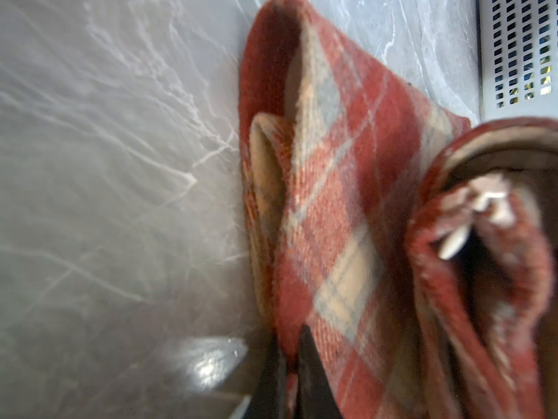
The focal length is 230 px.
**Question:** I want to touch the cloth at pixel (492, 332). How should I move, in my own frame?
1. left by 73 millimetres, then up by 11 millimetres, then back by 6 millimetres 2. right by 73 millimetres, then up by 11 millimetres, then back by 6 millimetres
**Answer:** 2. right by 73 millimetres, then up by 11 millimetres, then back by 6 millimetres

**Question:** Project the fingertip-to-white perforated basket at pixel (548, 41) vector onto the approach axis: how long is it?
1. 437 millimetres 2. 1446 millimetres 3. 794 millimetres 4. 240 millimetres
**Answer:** 4. 240 millimetres

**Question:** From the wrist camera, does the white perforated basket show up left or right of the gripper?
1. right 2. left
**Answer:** 1. right

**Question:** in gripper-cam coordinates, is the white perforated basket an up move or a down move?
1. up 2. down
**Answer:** 1. up

